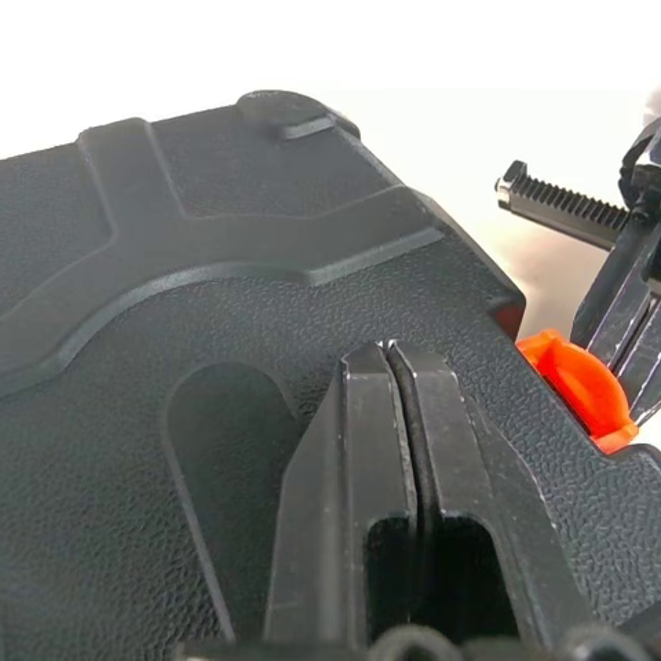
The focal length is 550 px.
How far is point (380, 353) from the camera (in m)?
0.089
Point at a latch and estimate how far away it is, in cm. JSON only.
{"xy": [574, 391], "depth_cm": 10.7}
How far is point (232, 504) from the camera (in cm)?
9.4
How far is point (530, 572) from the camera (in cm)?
5.4
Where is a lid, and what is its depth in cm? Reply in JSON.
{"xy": [178, 262], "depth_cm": 12.8}
